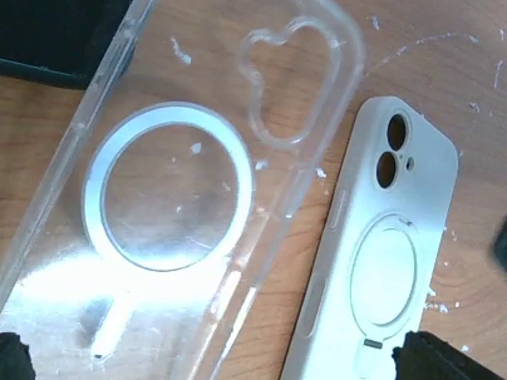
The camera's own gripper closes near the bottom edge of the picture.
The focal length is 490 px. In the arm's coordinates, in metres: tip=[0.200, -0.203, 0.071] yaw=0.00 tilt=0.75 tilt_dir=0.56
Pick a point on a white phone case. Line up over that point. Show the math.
White phone case: at (379, 245)
Where the gripper would land: (80, 290)
Error right in the image ≈ 0.130 m
Error up in the image ≈ 0.001 m
Image right, in the arm's axes = (cos(yaw), sin(yaw)) = (cos(0.00), sin(0.00)) = (1.000, 0.000)
Image up, in the arm's axes = (-sin(yaw), cos(yaw)) = (0.000, 1.000)
Move = error right × image right + error up × image up = 0.130 × (1.000, 0.000) + 0.001 × (0.000, 1.000) = (0.130, 0.001) m
Target = tip + move = (0.200, -0.203) + (0.130, 0.001) = (0.330, -0.202) m
Distance to move = √(0.130² + 0.001²) = 0.130 m
Lined up before moving (within 0.02 m)? 0.130 ≥ 0.02, so no
